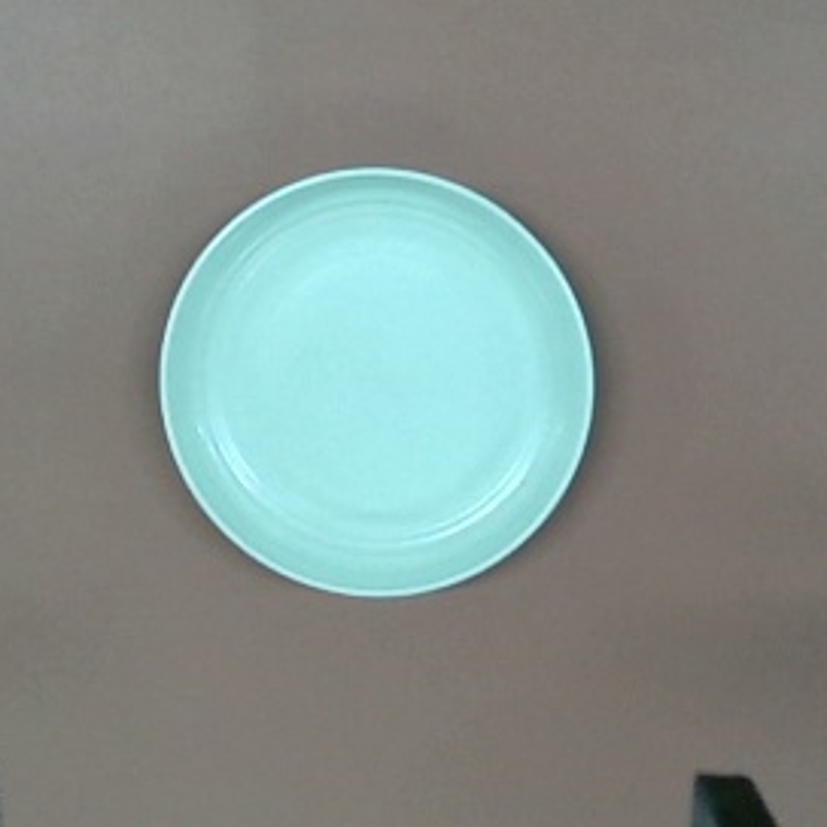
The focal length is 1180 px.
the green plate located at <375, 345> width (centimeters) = 19.7
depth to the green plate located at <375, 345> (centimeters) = 55.3
